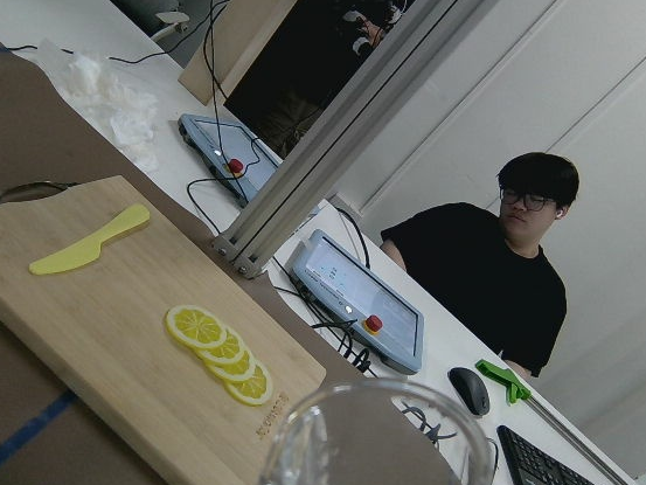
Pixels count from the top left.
Please tell me the depth of the surface at column 147, row 122 as seen from the camera. No need to be exact. Don't use digits.
Thirty-seven inches.

Say how far the surface at column 333, row 165 is from the surface at column 533, row 85. No need to be exact. Don't use digits.
Seventy-eight inches.

Please report the distance between the lens and the surface at column 261, row 421. No need to be exact. Don't use digits.
Nineteen inches.

Ranking the surface at column 352, row 127 and the surface at column 533, row 85 by distance from the camera, which comes out farther?
The surface at column 533, row 85.

Say the depth of the surface at column 333, row 165. No need to be exact. Don't use digits.
Twenty-three inches.

Does the surface at column 431, row 383 fall at a range of less than 79 inches from the camera? Answer yes or no.
Yes.

